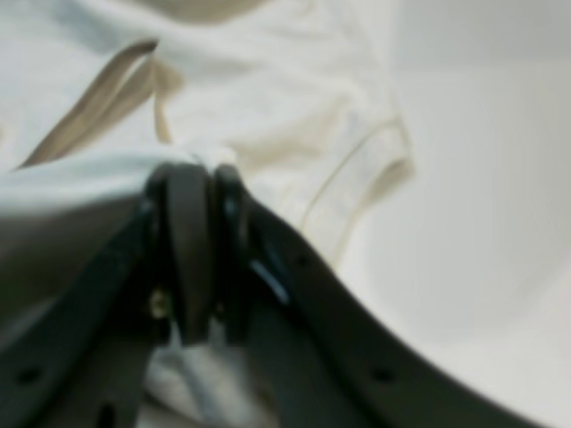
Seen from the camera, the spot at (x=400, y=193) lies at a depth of 23 cm.
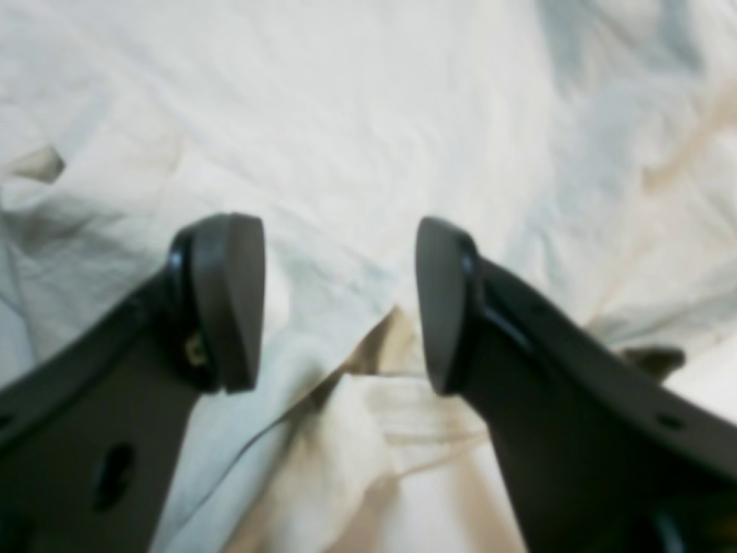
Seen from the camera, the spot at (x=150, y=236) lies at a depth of 18 cm.
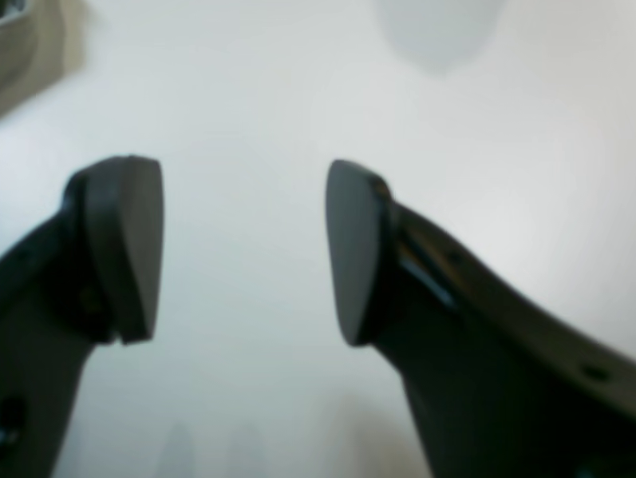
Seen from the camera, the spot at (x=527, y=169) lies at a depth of 26 cm.
